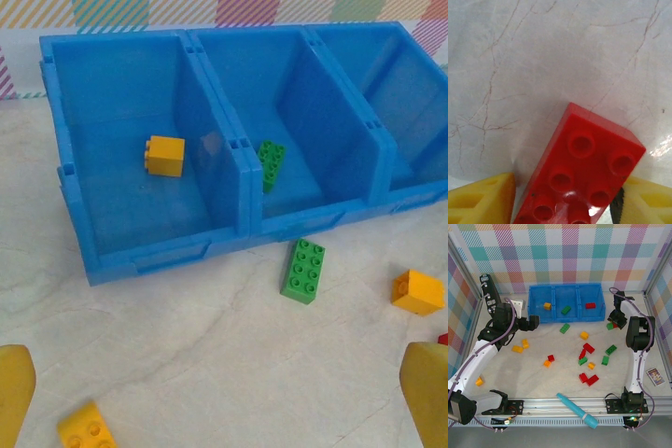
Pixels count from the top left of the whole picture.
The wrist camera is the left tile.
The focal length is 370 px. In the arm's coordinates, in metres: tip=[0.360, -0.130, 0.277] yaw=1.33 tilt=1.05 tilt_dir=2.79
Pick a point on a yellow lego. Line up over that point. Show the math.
Yellow lego: at (165, 155)
Spot straight below the gripper: (159, 434)
Gap right in the picture ≈ -0.015 m
Gap up in the picture ≈ 0.269 m
Picture right, in the arm's axes = (cos(yaw), sin(yaw)) = (cos(1.33), sin(1.33)) = (0.238, 0.971)
Picture up, in the arm's axes = (-sin(yaw), cos(yaw)) = (-0.971, 0.238)
Move = gap right × picture right + gap up × picture up = -0.015 × (0.238, 0.971) + 0.269 × (-0.971, 0.238) = (-0.265, 0.049) m
New position = tip + move = (0.360, -0.130) + (-0.265, 0.049) = (0.095, -0.081) m
Length of the move = √((-0.265)² + 0.049²) = 0.269 m
Lined up already (within 0.02 m)? 0.269 ≥ 0.02, so no
